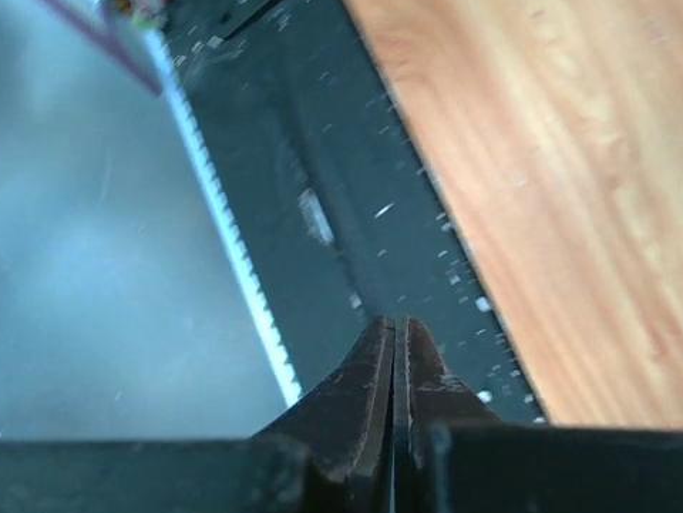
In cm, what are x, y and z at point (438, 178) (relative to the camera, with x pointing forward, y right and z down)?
(30.3, 4.9, -3.9)

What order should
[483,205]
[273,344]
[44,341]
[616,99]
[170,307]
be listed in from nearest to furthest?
[616,99], [483,205], [273,344], [170,307], [44,341]

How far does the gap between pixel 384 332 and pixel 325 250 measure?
20.8 centimetres

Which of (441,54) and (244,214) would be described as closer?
(441,54)

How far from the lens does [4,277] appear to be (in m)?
0.485

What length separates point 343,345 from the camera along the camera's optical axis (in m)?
0.326

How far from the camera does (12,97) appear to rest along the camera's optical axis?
1.585 feet

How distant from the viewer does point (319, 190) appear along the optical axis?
33.6 cm

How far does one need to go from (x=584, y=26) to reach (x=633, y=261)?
0.108 meters

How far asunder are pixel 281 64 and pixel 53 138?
204mm

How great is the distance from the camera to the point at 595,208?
264 millimetres

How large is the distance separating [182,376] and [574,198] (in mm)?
256

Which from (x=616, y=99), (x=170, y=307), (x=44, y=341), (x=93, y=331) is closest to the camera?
(x=616, y=99)

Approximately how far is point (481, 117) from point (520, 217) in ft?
0.172

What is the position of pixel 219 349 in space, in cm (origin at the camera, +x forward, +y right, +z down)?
(37.3, -7.2, 5.6)

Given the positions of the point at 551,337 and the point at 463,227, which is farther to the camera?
the point at 463,227

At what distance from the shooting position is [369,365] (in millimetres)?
107

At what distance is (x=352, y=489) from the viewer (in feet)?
0.148

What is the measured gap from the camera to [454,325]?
0.295 metres

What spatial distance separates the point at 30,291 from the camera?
469 mm

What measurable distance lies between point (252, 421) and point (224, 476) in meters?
0.339

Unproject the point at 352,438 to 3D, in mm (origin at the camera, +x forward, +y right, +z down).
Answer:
(75, 1, 22)

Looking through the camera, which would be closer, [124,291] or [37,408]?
[124,291]
